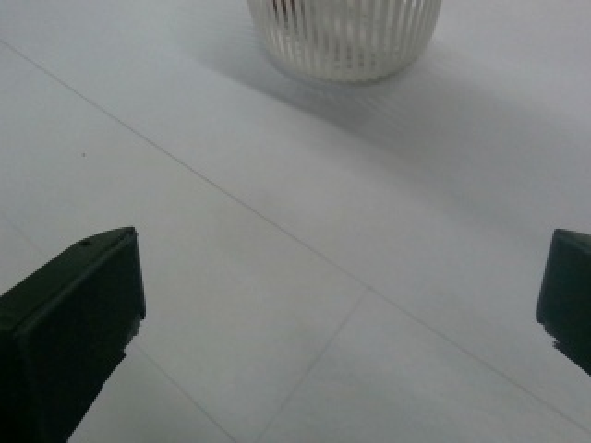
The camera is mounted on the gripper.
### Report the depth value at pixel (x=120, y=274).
The depth is 81 millimeters.

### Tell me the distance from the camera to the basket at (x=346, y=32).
That's 225 millimeters.

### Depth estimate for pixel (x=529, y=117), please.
About 234 millimeters.

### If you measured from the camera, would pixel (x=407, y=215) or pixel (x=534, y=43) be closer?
Pretty sure it's pixel (x=407, y=215).

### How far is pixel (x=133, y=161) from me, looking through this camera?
Estimated at 256 millimeters.

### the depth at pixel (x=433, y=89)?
Estimated at 252 millimeters.

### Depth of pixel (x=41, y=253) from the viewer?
Pixel (x=41, y=253) sits about 232 millimeters away.

